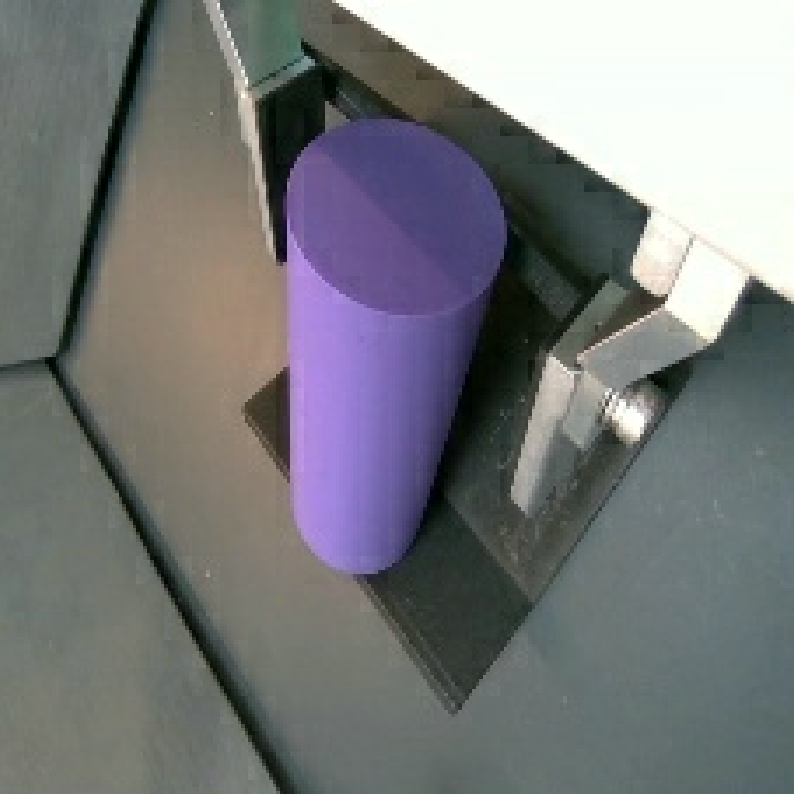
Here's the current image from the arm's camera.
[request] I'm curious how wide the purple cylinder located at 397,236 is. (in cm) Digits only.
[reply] 4.2
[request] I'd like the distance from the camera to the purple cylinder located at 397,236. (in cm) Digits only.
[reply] 11.7
